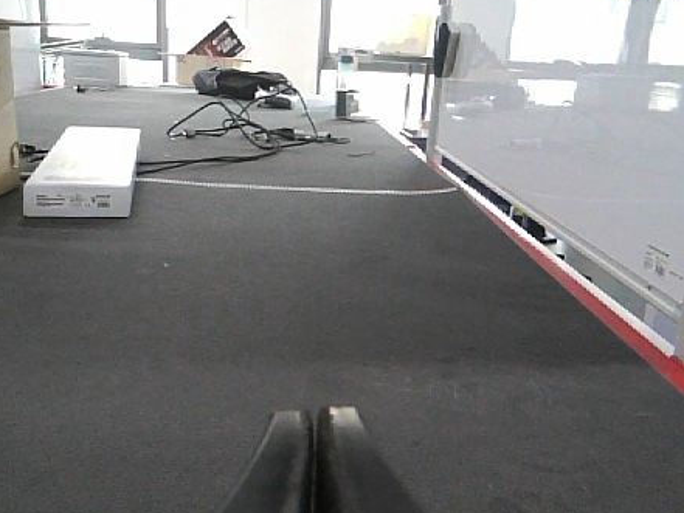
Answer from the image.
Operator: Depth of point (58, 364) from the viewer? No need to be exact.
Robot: I'd say 60 centimeters.
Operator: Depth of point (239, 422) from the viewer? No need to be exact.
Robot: I'd say 53 centimeters.
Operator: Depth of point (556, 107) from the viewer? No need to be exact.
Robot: I'd say 110 centimeters.
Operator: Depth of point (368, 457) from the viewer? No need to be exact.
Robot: I'd say 11 centimeters.
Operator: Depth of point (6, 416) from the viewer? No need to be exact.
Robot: I'd say 52 centimeters.
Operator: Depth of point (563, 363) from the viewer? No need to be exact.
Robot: I'd say 67 centimeters.
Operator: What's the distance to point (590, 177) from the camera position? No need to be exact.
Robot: Roughly 97 centimeters from the viewpoint.
